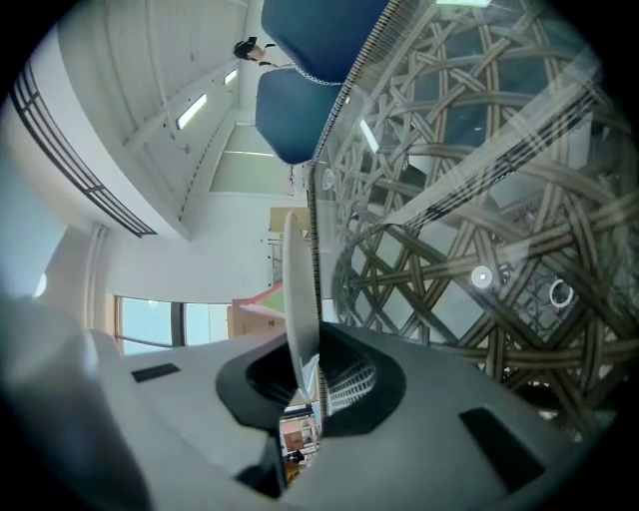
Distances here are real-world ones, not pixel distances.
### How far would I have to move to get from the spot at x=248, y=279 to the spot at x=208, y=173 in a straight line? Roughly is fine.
283cm

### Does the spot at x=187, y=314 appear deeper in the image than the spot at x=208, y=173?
No

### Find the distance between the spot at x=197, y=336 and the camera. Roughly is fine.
226cm

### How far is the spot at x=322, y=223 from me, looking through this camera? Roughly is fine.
22cm

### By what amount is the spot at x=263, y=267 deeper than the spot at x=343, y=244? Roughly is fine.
267cm

